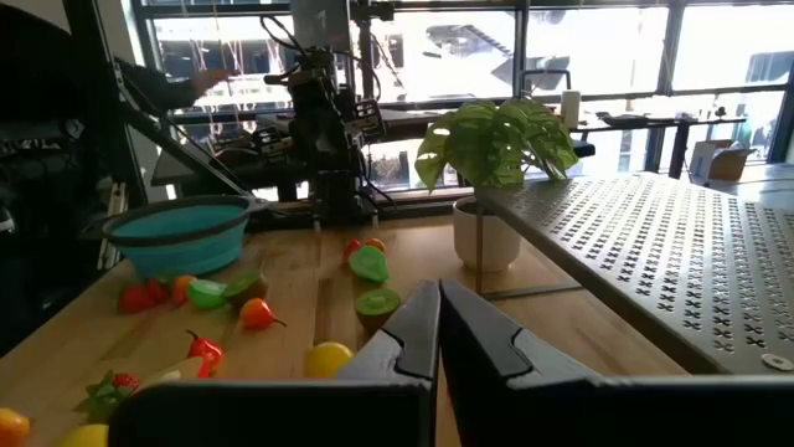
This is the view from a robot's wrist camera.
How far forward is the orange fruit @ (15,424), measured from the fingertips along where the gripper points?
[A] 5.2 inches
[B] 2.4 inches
A
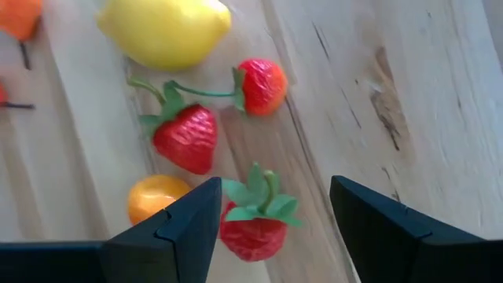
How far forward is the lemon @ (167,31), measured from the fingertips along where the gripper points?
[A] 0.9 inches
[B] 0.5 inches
B
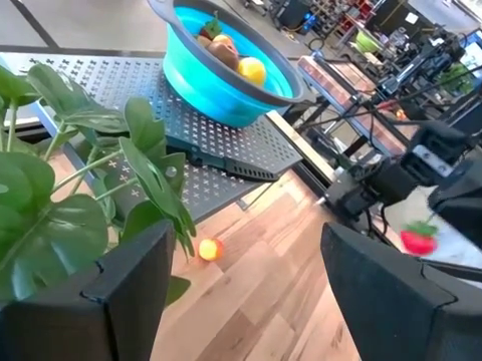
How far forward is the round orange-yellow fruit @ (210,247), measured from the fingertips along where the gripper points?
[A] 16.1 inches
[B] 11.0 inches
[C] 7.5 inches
B
